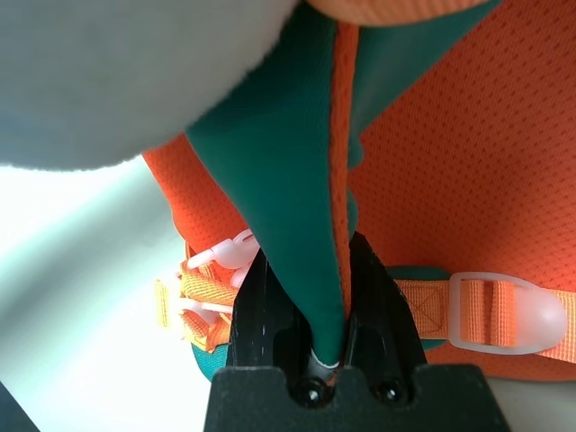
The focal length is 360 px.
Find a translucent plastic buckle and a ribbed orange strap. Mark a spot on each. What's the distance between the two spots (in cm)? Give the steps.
Translucent plastic buckle: at (541, 312), depth ≈ 12.1 cm
Ribbed orange strap: at (487, 301), depth ≈ 12.5 cm
Difference in the image plane ≈ 1.7 cm
Depth difference = 12.5 - 12.1 = 0.4 cm
Total distance = sqrt(difference in the image plane^2 + depth difference^2) = sqrt(1.7^2 + 0.4^2) = 1.7 cm
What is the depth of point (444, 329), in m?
0.13
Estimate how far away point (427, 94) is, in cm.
9.9
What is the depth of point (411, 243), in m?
0.13
